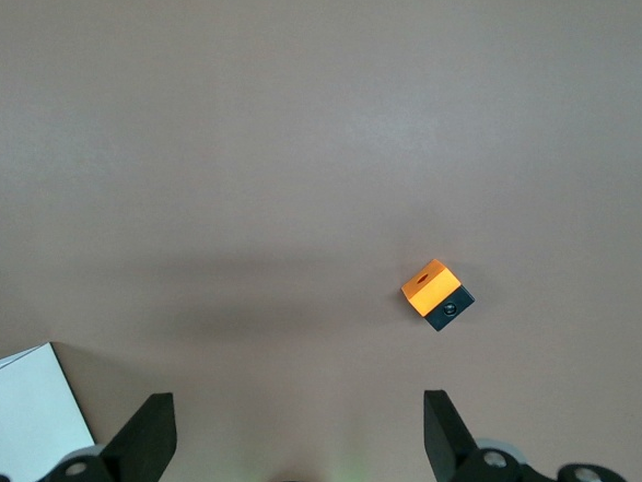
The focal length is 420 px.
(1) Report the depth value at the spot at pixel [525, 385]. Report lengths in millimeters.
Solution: 681
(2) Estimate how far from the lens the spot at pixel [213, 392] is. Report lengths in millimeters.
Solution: 705
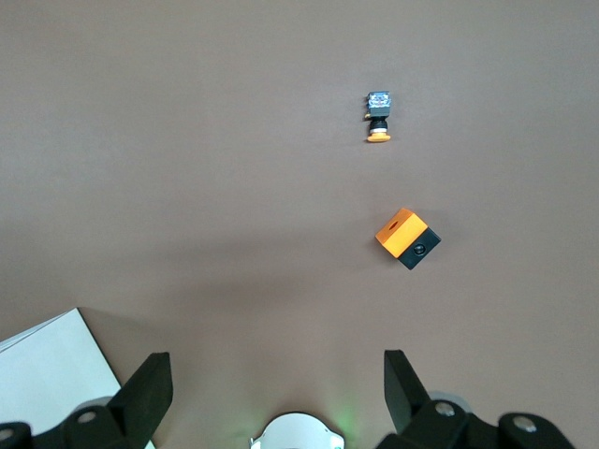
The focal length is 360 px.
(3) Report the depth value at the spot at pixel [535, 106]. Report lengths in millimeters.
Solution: 604
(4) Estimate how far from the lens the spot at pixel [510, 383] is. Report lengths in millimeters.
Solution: 692
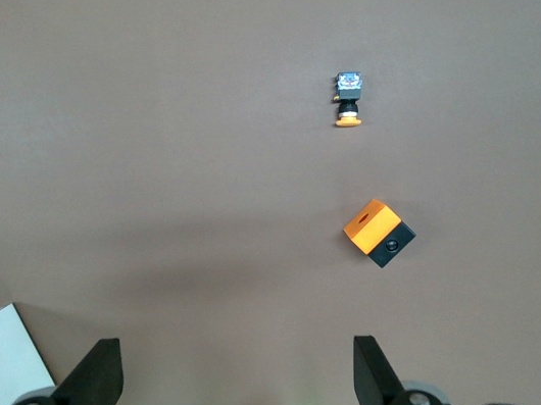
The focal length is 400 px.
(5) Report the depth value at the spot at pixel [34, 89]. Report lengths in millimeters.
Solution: 624
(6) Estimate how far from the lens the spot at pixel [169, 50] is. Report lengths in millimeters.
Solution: 611
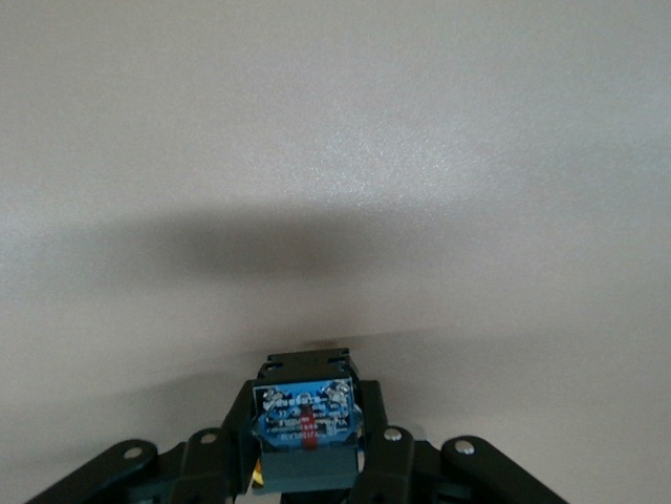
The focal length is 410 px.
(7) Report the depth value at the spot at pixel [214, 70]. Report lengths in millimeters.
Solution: 154
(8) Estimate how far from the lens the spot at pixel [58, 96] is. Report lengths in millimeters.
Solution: 153
